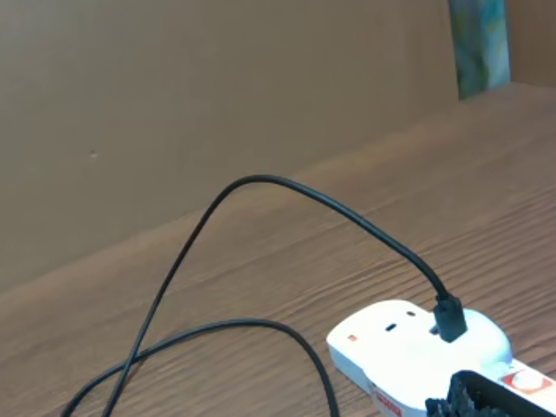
What's the range from the camera to pixel 345,110 in metres?

0.676m

Determine whether pixel 389,24 is positioned at a distance of less than 1m from the camera.

Yes

Relative to the camera, is pixel 419,329 nearer than pixel 49,400?

Yes

Which is closer to where the photo was taken from, pixel 429,74 or pixel 492,221?

Pixel 492,221

Camera distance of pixel 43,293 in metres?

0.559m

Using depth, how far is pixel 419,329 from pixel 389,24 in metres?

0.475m

